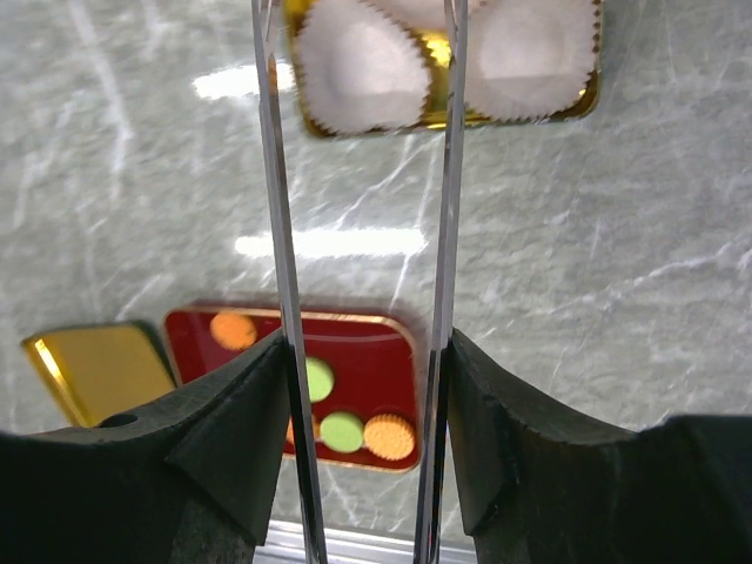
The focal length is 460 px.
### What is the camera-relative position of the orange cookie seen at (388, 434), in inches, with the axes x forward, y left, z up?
(16.7, -0.1, -5.6)

